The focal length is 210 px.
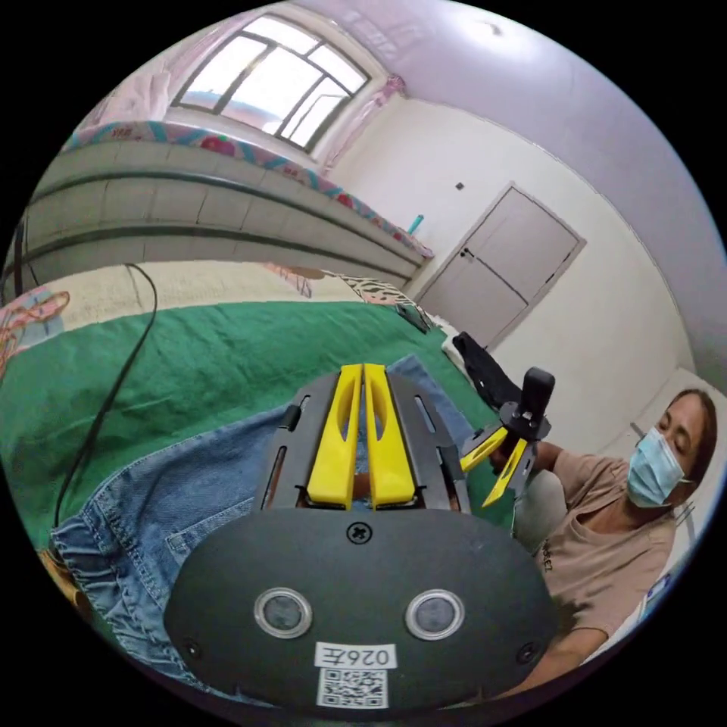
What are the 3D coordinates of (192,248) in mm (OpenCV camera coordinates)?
(-920, -652, 796)

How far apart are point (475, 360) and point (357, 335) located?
0.752 metres

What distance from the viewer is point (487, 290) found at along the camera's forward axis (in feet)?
8.455

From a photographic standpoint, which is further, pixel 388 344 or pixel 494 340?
pixel 494 340

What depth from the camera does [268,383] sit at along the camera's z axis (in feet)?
1.177

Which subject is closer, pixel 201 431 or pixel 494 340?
pixel 201 431

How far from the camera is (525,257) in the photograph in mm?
2138

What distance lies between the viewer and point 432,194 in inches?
97.05

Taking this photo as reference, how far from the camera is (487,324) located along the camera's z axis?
106.73 inches

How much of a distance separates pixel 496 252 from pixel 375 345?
9.454 feet

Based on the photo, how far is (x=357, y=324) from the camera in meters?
0.689

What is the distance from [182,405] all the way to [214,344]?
13.2 centimetres

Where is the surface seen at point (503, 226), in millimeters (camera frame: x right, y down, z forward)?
(1891, -1993, 2158)

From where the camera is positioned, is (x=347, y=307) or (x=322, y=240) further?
(x=322, y=240)

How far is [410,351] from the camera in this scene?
0.830 metres

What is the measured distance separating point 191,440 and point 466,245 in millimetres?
3398

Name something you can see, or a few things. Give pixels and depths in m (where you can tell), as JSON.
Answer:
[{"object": "black garment", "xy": [485, 367], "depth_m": 1.071}, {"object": "jeans", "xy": [174, 485]}, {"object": "blanket", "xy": [227, 348], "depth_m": 0.337}, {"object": "black cable", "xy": [117, 387]}]

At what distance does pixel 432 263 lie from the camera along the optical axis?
2.838m
